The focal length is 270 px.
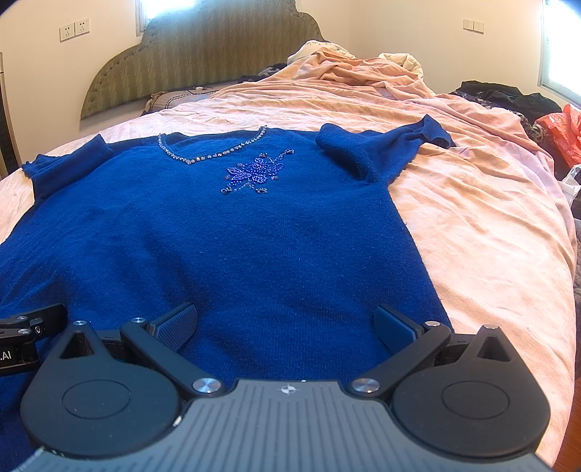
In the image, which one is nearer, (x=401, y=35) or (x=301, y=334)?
(x=301, y=334)

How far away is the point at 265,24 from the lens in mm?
1385

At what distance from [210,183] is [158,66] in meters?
1.415

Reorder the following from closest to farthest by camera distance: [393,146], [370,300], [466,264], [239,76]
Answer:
1. [370,300]
2. [466,264]
3. [393,146]
4. [239,76]

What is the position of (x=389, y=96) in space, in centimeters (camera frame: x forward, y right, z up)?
(69.7, 31.2, 44.9)

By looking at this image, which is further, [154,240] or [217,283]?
[154,240]

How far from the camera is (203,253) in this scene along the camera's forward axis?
0.174 metres

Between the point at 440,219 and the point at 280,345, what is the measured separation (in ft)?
0.583

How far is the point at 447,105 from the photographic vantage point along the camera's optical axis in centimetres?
53.7

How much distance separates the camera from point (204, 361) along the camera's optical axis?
0.115 metres

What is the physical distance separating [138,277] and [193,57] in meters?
1.613

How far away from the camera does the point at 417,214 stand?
0.214 metres

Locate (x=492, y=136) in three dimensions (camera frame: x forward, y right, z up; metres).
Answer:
(0.446, 0.466, 0.242)

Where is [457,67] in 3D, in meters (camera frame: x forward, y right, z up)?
(1.427, 1.302, 1.342)

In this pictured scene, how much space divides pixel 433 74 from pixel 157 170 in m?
2.253

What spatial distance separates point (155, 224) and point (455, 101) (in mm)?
806

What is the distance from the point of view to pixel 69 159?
27.0 cm

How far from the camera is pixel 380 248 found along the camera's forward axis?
176 millimetres

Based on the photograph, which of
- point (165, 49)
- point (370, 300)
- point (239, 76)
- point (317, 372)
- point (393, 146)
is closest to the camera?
point (317, 372)

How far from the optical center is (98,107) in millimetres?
1026

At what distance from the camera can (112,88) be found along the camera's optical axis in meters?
1.026

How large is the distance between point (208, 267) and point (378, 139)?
25.7cm

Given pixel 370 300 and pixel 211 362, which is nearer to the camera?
pixel 211 362
